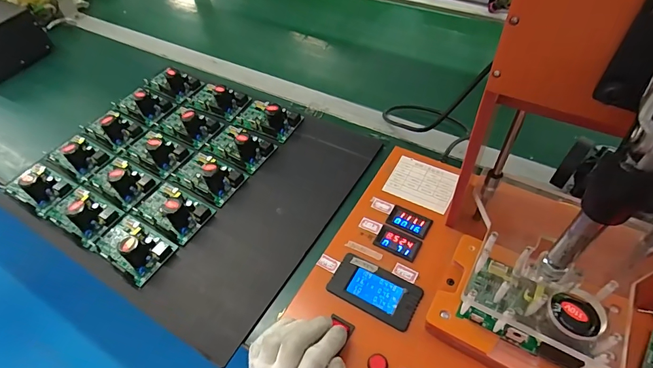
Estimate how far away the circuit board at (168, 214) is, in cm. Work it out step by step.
Edges: (147, 196), (198, 230)
Physical size ≈ 9.2 cm
Size in pixels = √((198 − 147)² + (230 − 196)²) = 61 px
Focal length ≈ 380 px
Distance = focal length × physical size ÷ size in pixels = 380 × 9.2 ÷ 61 = 57.3 cm
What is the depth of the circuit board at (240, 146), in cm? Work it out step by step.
Edges: (204, 150), (277, 146)
Physical size ≈ 12.5 cm
Size in pixels = √((277 − 204)² + (150 − 146)²) = 73 px
Distance = focal length × physical size ÷ size in pixels = 380 × 12.5 ÷ 73 = 65.1 cm
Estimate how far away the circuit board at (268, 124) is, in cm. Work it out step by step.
Edges: (234, 123), (303, 117)
Physical size ≈ 12.5 cm
Size in pixels = √((303 − 234)² + (123 − 117)²) = 69 px
Distance = focal length × physical size ÷ size in pixels = 380 × 12.5 ÷ 69 = 68.8 cm
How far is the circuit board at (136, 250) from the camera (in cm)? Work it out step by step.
Edges: (113, 227), (159, 268)
Physical size ≈ 8.8 cm
Size in pixels = √((159 − 113)² + (268 − 227)²) = 62 px
Distance = focal length × physical size ÷ size in pixels = 380 × 8.8 ÷ 62 = 53.9 cm
